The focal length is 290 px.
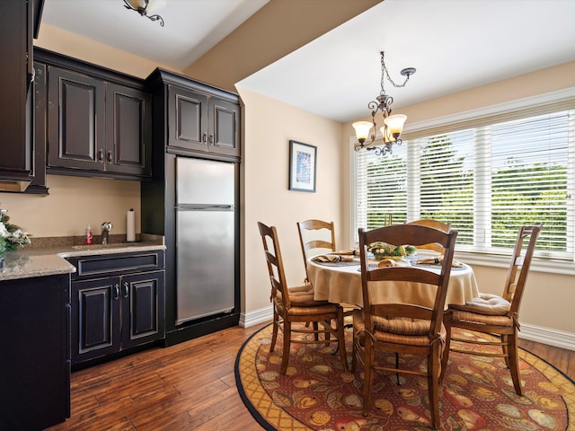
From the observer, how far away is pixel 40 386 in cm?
150

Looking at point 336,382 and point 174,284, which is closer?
point 336,382

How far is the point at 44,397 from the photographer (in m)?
1.51

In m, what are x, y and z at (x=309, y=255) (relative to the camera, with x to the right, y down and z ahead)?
(0.30, 0.55, 3.90)

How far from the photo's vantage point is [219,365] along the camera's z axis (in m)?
2.29

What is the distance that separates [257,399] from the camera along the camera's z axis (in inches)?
73.2

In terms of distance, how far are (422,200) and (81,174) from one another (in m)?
3.70

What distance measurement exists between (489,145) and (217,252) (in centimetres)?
316

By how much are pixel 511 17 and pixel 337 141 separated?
2.51 m

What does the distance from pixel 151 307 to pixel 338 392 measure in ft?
5.71

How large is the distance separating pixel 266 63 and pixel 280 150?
1.06 meters

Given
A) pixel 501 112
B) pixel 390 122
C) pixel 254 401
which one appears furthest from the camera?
pixel 501 112

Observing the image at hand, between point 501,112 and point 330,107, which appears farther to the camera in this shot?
point 330,107

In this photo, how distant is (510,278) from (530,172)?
4.54 ft

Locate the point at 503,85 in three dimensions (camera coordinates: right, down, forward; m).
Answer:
(2.27, -1.37, 3.01)

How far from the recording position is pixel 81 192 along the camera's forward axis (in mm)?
2807

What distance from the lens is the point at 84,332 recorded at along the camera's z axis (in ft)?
7.29

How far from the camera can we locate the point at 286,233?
361 cm

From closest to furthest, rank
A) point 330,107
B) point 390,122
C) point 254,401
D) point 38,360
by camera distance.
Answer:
point 38,360, point 254,401, point 390,122, point 330,107

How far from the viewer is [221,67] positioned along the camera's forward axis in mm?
3213

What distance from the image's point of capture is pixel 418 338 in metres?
1.62

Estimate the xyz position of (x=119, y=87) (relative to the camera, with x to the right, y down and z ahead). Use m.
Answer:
(-1.55, -1.19, 2.65)

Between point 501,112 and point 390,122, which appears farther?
point 501,112
